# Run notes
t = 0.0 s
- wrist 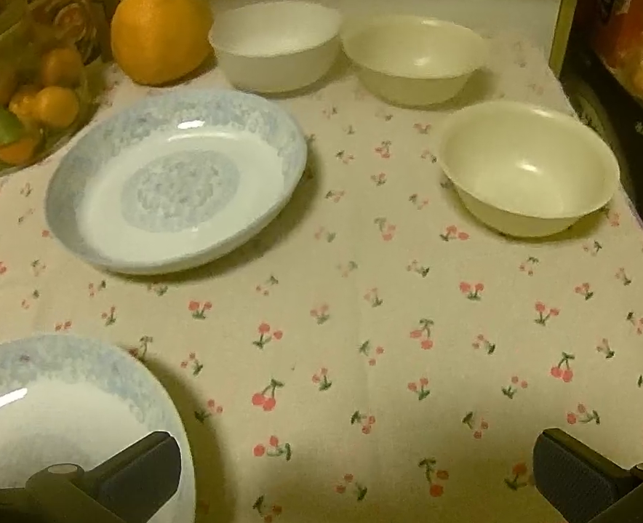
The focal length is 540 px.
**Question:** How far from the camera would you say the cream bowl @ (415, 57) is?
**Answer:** 44.6 cm.

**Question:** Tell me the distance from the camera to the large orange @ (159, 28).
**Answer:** 41.6 cm.

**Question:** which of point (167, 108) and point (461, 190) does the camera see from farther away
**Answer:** Point (167, 108).

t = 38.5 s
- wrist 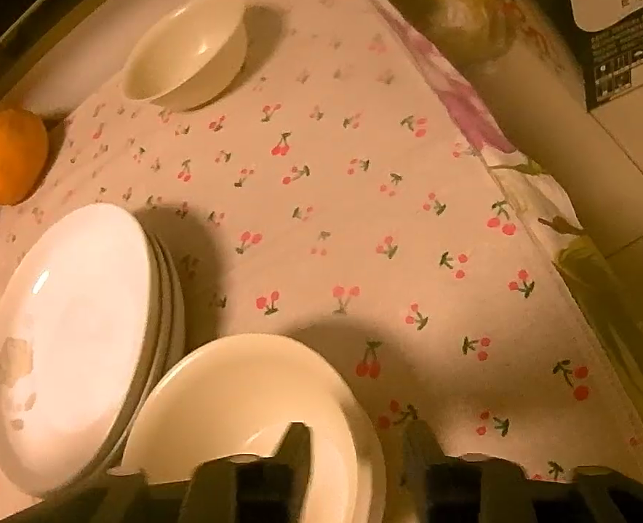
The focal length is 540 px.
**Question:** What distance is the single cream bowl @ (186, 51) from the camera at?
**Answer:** 41.2 cm.

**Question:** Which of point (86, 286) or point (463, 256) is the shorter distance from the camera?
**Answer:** Point (463, 256).

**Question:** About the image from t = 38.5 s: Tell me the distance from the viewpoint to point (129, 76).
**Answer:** 39.3 cm.

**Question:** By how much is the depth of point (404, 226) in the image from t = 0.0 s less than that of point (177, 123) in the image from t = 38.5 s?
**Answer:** 6.4 cm.

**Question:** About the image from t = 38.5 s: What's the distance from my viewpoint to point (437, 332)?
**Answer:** 22.8 cm.

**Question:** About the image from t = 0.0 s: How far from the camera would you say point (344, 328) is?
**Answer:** 28.3 cm.

